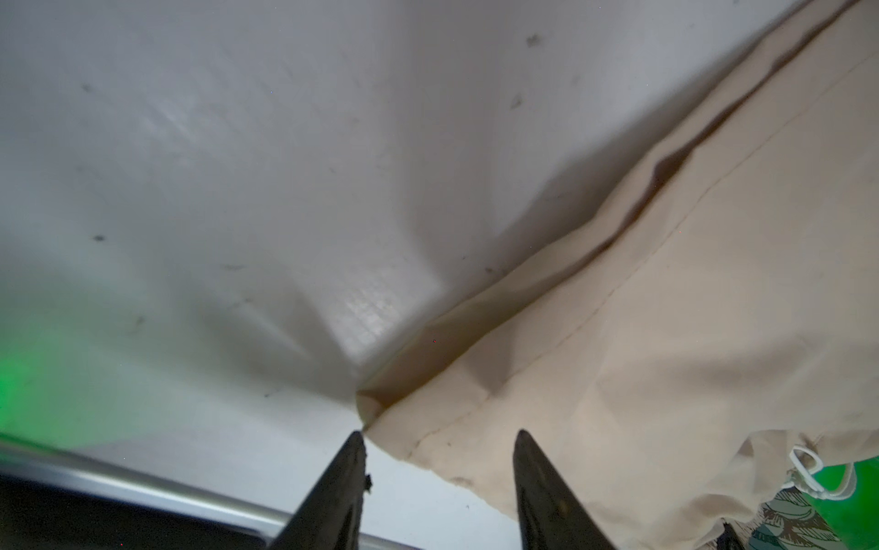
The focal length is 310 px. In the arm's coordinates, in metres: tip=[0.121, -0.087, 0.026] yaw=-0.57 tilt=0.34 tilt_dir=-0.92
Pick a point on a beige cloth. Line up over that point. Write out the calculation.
Beige cloth: at (675, 344)
Spot straight below the gripper: (422, 407)
Error right in the picture ≈ 0.118 m
Error up in the picture ≈ -0.009 m, after correcting for the viewing angle (in raw pixels, the point is above the landing spot)
Picture right, in the arm's axes = (cos(yaw), sin(yaw)) = (cos(-0.57), sin(-0.57)) = (0.842, -0.540)
Picture up, in the arm's axes = (-sin(yaw), cos(yaw)) = (0.540, 0.842)
Move = error right · picture right + error up · picture up = 0.118 · (0.842, -0.540) + (-0.009) · (0.540, 0.842) = (0.094, -0.071) m
Target = tip + move = (0.121, -0.087) + (0.094, -0.071) = (0.215, -0.158) m
Length of the move = √(0.094² + (-0.071)²) = 0.118 m
Lined up to begin with (within 0.02 m)? 0.118 ≥ 0.02, so no
